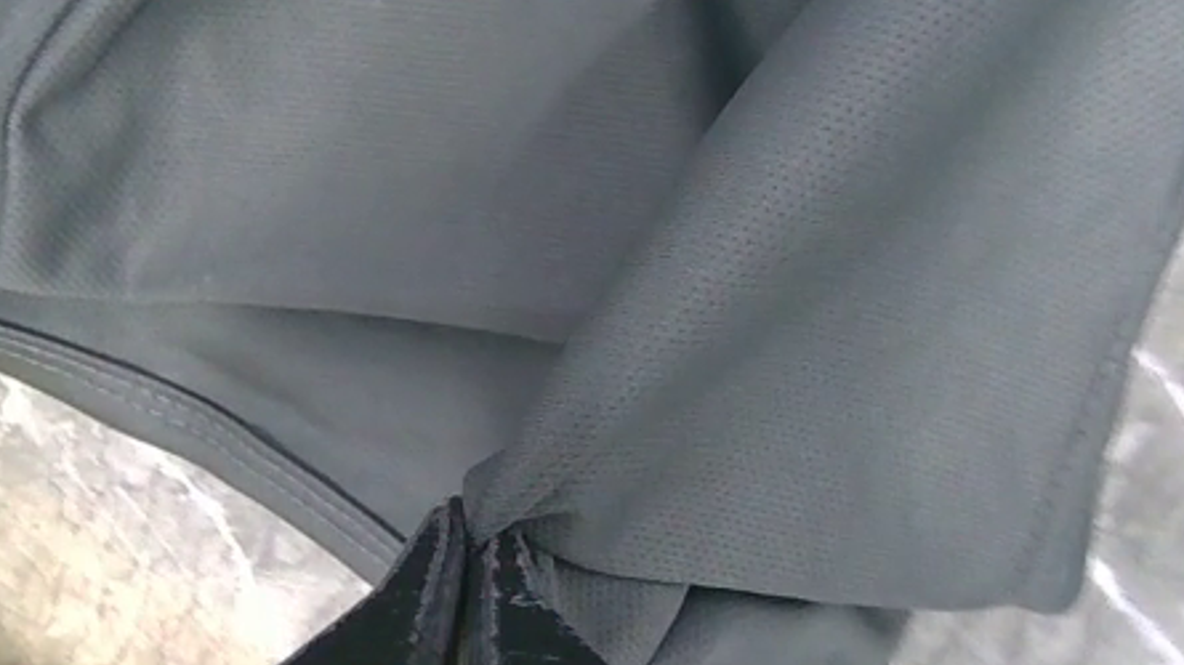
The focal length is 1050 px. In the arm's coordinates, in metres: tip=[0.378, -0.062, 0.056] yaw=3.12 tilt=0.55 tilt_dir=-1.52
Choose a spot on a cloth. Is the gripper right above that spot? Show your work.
Cloth: pixel (690, 315)
Spot straight below the gripper: (497, 436)
Error right in the picture ≈ 0.029 m
Error up in the picture ≈ 0.034 m
Picture right, in the arm's axes = (cos(yaw), sin(yaw)) = (cos(3.12), sin(3.12)) = (-1.000, 0.022)
Picture up, in the arm's axes = (-sin(yaw), cos(yaw)) = (-0.022, -1.000)
Move = error right · picture right + error up · picture up = 0.029 · (-1.000, 0.022) + 0.034 · (-0.022, -1.000) = (-0.030, -0.033) m
New position = tip + move = (0.378, -0.062) + (-0.030, -0.033) = (0.348, -0.095) m
Length of the move = √((-0.030)² + (-0.033)²) = 0.045 m
Lined up (within 0.02 m)? 0.045 ≥ 0.02, so no
